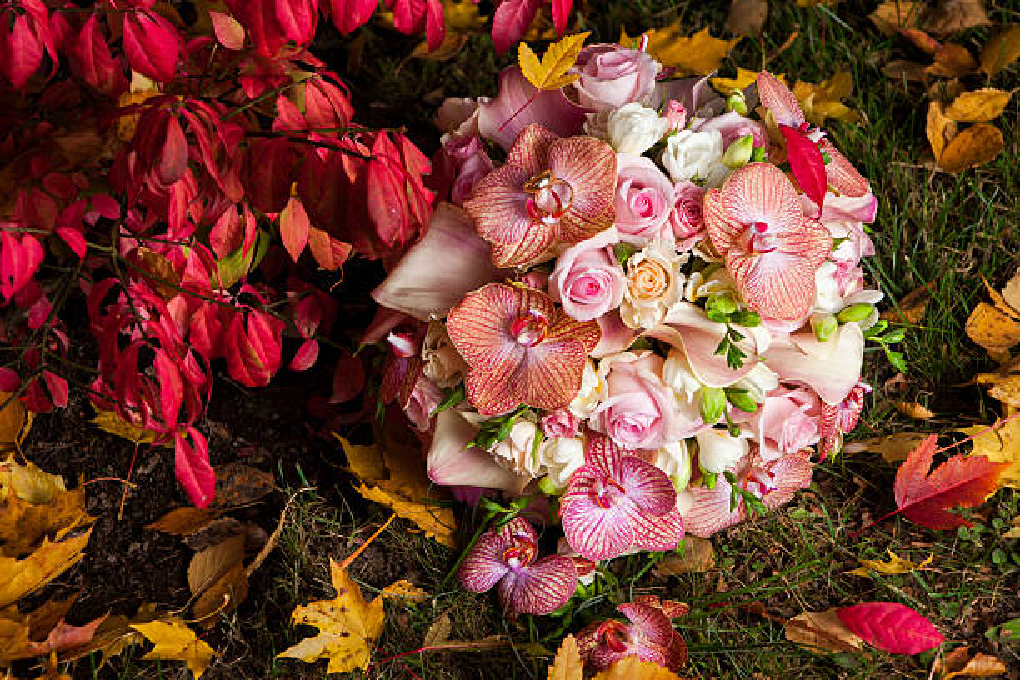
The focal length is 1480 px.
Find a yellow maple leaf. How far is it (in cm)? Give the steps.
Location: (685, 49)
Edges: (620, 39), (727, 54)
Apparent size = √((727 − 620)² + (54 − 39)²) = 108 px
True size ≈ 7.5 cm
Distance from the camera = focal length × true size ÷ apparent size = 1480 × 7.5 ÷ 108 = 102.8 cm
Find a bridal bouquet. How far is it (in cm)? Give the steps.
Location: (627, 315)
Edges: (512, 610), (762, 75)
Apparent size = √((762 − 512)² + (610 − 75)²) = 591 px
True size ≈ 30.2 cm
Distance from the camera = focal length × true size ÷ apparent size = 1480 × 30.2 ÷ 591 = 75.6 cm
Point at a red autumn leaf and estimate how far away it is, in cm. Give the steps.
Location: (890, 627)
Edges: (837, 612), (942, 640)
Apparent size = √((942 − 837)² + (640 − 612)²) = 109 px
True size ≈ 6.2 cm
Distance from the camera = focal length × true size ÷ apparent size = 1480 × 6.2 ÷ 109 = 84.2 cm
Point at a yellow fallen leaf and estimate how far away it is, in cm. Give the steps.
Location: (339, 627)
Edges: (310, 662), (360, 589)
Apparent size = √((360 − 310)² + (662 − 589)²) = 88 px
True size ≈ 4.9 cm
Distance from the camera = focal length × true size ÷ apparent size = 1480 × 4.9 ÷ 88 = 82.4 cm
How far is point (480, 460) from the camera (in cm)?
80.4
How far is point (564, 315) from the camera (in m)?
0.740
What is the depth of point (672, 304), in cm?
72.5
